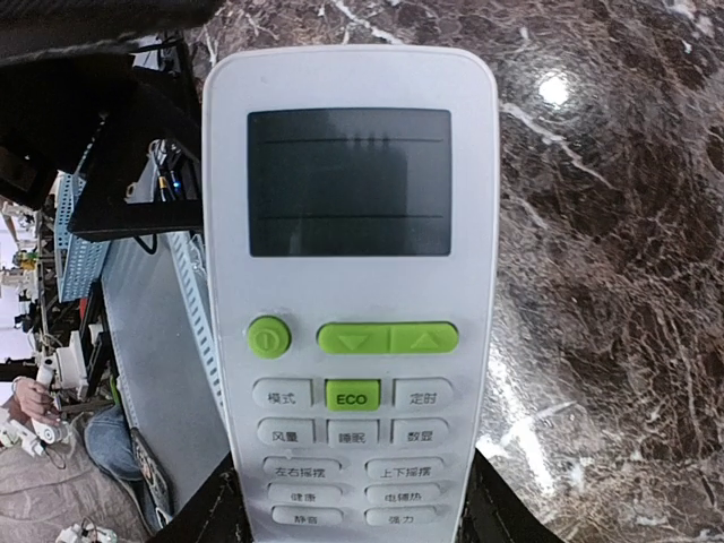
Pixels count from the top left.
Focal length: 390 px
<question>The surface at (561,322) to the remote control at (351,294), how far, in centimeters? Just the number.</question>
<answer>12.8</answer>
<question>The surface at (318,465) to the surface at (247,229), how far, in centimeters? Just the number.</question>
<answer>5.2</answer>
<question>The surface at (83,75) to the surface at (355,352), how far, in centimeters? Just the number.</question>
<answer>13.2</answer>
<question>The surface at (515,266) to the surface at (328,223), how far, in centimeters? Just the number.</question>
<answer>12.9</answer>
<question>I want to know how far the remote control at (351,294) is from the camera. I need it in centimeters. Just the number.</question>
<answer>7.0</answer>
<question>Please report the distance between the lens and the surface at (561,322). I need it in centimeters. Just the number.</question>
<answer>15.5</answer>
